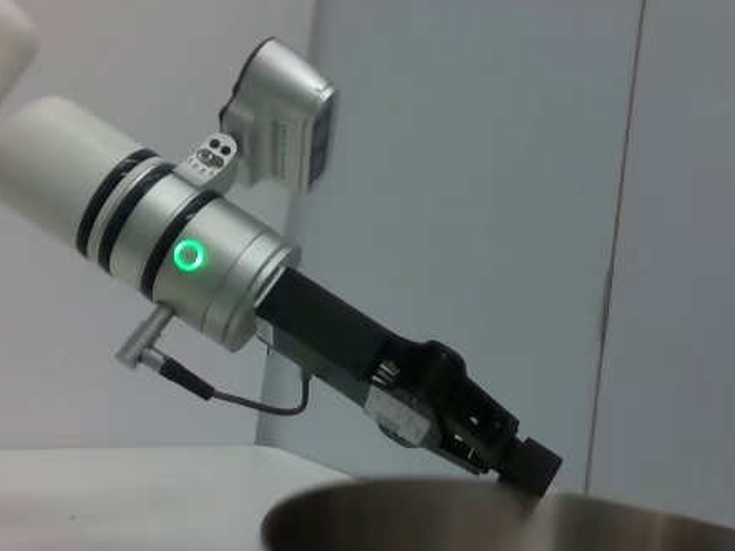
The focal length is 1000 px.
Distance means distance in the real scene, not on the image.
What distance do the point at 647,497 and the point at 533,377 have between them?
12.1 centimetres

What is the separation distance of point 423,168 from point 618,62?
0.20 metres

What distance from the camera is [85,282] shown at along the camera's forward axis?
0.84m

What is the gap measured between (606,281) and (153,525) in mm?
340

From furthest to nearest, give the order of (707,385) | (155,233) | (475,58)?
1. (475,58)
2. (707,385)
3. (155,233)

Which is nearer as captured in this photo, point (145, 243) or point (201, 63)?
point (145, 243)

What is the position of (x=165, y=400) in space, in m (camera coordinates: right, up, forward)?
(-0.180, -0.112, 0.901)

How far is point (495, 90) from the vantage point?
0.77 m

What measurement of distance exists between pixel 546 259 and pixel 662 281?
100mm

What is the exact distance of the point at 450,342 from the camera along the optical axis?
783mm

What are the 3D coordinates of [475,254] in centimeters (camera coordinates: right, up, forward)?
(8.3, 1.6, 77.2)

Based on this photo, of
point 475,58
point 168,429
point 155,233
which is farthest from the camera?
point 168,429

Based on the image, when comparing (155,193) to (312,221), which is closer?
(155,193)

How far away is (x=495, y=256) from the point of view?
75.4cm

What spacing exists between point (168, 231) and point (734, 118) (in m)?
0.36

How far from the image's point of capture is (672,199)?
2.094 ft

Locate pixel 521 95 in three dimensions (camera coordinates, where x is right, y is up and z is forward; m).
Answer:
(0.115, 0.135, 0.750)

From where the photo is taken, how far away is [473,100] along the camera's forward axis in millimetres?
789

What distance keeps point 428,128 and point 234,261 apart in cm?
40.7

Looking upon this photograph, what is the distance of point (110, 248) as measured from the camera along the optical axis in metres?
0.45

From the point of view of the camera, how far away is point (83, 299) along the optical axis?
0.84 metres

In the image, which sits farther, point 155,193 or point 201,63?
point 201,63

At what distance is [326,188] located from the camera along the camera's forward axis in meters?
0.92
